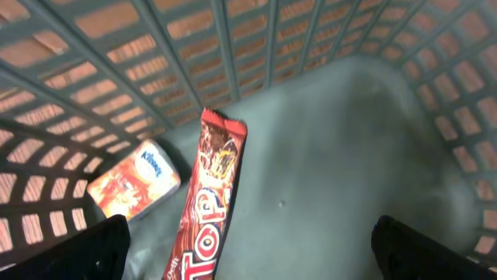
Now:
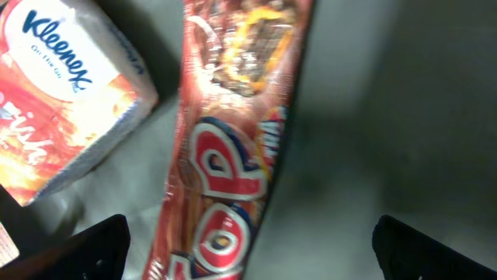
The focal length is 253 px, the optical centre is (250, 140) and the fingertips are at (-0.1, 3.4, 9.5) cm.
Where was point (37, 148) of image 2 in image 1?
[135, 200]
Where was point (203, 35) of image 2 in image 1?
[204, 159]
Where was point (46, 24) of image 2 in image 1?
[148, 155]
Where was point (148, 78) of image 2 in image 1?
[178, 174]
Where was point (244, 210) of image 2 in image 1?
[218, 226]
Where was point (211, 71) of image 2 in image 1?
[206, 171]
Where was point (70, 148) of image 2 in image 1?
[147, 200]
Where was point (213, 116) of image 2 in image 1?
[206, 187]
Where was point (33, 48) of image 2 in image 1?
[143, 163]
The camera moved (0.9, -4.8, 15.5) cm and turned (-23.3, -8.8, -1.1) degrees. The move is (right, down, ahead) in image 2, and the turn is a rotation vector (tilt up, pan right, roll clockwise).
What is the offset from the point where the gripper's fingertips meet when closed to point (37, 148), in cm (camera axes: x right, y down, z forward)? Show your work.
In image 1: (135, 200)
Lens distortion: small
With the camera's turn undone = (135, 200) rotated by (23.3, 8.8, 1.1) degrees = (180, 93)
Parallax in x = 180 - 37 = 143 px
Pixels from centre = 180 - 250 = -70 px
Depth = (focal length × move right - pixels from centre × move ahead) / parallax = (253 × 0.9 - (-70) × 15.5) / 143 = (227.7 - (-1085)) / 143 = 1312.7 / 143 = 9.2 cm
Right of the camera = (x - centre x) × depth / focal length = (37 - 250) × 9.2 / 253 = -7.7 cm
Down from the camera = (y - centre y) × depth / focal length = (148 - 140) × 9.2 / 253 = 0.3 cm
From the fingertips = (right, down, depth) - fingertips = (-7.7, 0.3, 9.2) - (-0.1, 3.4, 9.5) = (-7.6, -3.1, -0.3) cm
Between the fingers? no
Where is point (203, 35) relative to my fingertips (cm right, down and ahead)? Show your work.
In image 1: (204, 159)
Lens distortion: small
With the camera's turn undone = (204, 159) rotated by (23.3, 8.8, 1.1) degrees = (243, 53)
Parallax in x = 243 - 203 = 40 px
Pixels from centre = 243 - 250 = -7 px
Depth = (focal length × move right - pixels from centre × move ahead) / parallax = (253 × 0.9 - (-7) × 15.5) / 40 = (227.7 - (-108.5)) / 40 = 336.2 / 40 = 8.4 cm
Right of the camera = (x - centre x) × depth / focal length = (203 - 250) × 8.4 / 253 = -1.6 cm
Down from the camera = (y - centre y) × depth / focal length = (35 - 140) × 8.4 / 253 = -3.5 cm
From the fingertips = (right, down, depth) - fingertips = (-1.6, -3.5, 8.4) - (-0.1, 3.4, 9.5) = (-1.5, -6.9, -1.1) cm
Between the fingers? no
